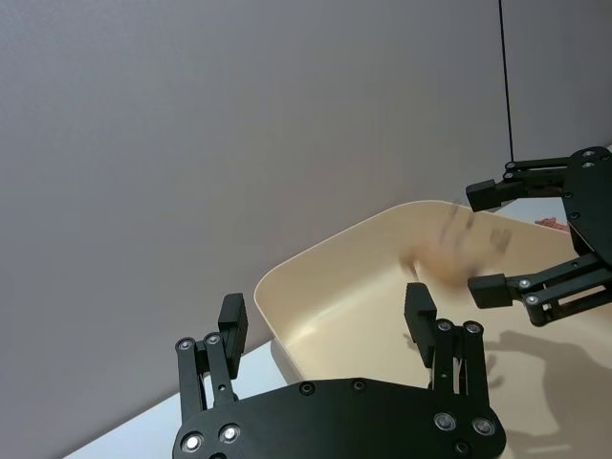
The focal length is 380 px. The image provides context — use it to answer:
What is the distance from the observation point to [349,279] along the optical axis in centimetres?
44.0

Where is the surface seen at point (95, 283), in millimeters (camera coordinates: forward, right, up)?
(326, -185, -52)

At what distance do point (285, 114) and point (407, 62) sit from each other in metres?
0.159

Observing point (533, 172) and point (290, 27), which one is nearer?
point (533, 172)

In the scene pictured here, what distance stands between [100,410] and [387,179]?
1.258ft

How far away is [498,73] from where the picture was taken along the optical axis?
18.92 inches

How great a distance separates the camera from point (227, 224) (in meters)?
0.372

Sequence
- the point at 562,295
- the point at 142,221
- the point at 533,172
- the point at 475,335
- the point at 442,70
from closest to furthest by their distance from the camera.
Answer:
the point at 475,335 < the point at 562,295 < the point at 533,172 < the point at 142,221 < the point at 442,70

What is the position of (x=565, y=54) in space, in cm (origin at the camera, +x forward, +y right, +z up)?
(52.6, 36.4, 23.8)

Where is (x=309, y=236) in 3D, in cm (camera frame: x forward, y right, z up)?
(42.0, 0.2, -1.4)

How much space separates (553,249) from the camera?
0.332 m

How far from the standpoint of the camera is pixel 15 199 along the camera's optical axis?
28.6cm

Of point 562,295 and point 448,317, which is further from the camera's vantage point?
point 448,317

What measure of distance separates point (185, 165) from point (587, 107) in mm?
611

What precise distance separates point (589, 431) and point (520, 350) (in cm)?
7.4

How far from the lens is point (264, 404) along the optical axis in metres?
0.117

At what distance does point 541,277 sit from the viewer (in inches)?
7.13

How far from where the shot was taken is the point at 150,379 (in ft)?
1.210

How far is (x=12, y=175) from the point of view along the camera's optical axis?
11.08 inches

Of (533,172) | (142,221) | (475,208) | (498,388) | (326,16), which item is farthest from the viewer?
(326,16)

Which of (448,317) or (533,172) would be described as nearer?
(533,172)

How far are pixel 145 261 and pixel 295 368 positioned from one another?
6.77 inches

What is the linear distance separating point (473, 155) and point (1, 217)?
51.3 cm
